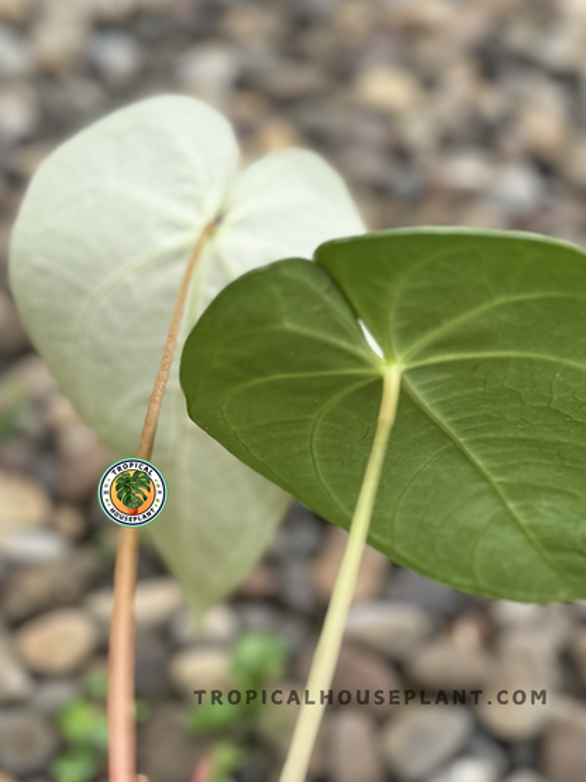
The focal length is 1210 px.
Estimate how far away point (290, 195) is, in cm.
27.7
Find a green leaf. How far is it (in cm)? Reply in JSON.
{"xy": [131, 290], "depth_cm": 27.7}
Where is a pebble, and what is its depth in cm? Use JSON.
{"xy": [523, 678], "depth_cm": 41.1}
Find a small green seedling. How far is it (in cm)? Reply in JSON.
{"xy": [244, 679], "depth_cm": 40.7}
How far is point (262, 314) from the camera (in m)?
0.213
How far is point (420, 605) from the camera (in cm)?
45.3
